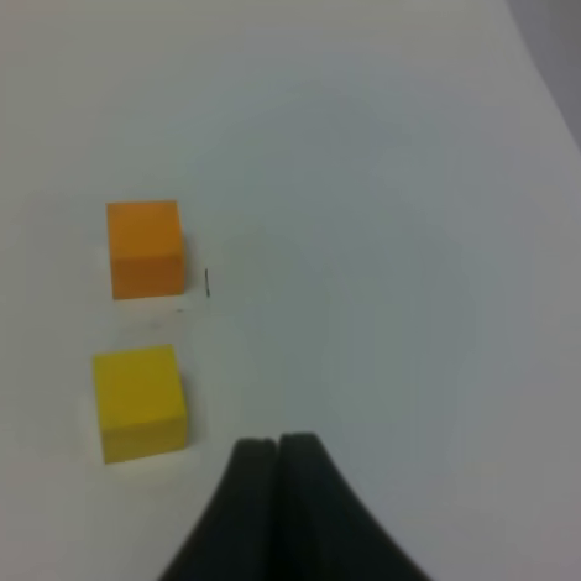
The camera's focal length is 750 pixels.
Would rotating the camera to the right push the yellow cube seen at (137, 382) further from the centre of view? yes
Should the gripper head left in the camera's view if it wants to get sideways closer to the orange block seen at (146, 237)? yes
